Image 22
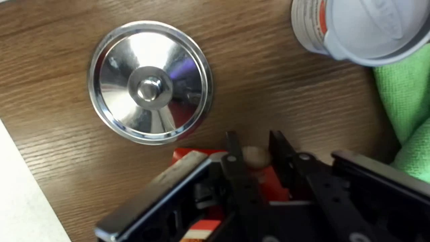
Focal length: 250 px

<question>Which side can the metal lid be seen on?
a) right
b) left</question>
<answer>b)</answer>
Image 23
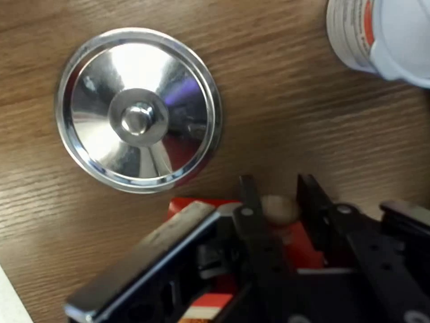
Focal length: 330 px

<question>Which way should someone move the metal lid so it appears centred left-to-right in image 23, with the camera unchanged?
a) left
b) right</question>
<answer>b)</answer>
